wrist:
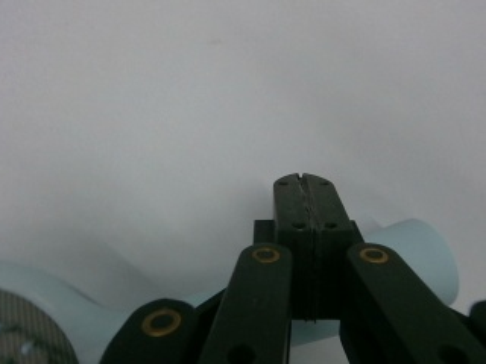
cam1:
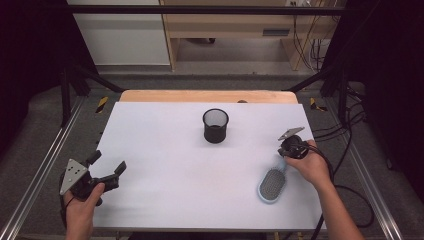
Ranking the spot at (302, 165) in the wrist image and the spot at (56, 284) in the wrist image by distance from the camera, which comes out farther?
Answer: spot at (302, 165) in the wrist image
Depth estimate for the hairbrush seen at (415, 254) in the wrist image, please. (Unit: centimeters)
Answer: 10.3
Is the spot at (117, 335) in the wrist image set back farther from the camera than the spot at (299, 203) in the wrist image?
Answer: no
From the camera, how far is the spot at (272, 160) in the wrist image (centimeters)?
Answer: 12.7
